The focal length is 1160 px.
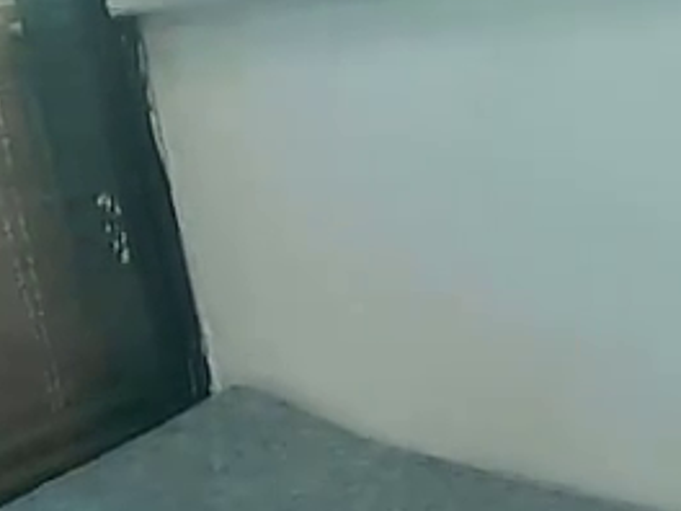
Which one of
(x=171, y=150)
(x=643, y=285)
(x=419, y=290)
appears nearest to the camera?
(x=643, y=285)

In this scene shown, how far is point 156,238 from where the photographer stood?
28.15 inches

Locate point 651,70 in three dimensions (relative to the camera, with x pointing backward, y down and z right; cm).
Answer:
(-47.8, -7.0, 11.9)

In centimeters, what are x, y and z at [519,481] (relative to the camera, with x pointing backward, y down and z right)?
(-56.4, 10.8, 8.5)

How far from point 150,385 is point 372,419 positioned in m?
0.15

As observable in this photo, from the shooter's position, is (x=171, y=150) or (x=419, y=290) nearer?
(x=419, y=290)

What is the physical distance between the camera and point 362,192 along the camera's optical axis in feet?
2.01

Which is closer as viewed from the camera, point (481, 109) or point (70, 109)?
point (481, 109)

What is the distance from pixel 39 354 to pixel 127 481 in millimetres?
99

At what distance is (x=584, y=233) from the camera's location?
528mm

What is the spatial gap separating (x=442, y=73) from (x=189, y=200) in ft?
0.74

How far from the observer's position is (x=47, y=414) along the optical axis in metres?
0.68

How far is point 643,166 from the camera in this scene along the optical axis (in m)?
0.50

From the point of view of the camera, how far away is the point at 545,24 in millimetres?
501

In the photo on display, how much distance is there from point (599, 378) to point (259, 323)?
0.781 feet

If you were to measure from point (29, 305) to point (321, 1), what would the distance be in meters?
0.24

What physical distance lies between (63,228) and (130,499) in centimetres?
16.8

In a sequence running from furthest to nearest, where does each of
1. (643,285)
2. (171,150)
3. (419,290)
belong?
(171,150) → (419,290) → (643,285)

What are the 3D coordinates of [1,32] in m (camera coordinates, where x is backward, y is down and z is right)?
(-0.631, -0.122, -0.185)

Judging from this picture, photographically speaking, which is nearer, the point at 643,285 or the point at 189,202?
the point at 643,285

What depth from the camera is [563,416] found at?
1.870ft

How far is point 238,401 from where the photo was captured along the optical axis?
714 millimetres

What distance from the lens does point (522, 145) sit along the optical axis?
0.53 m
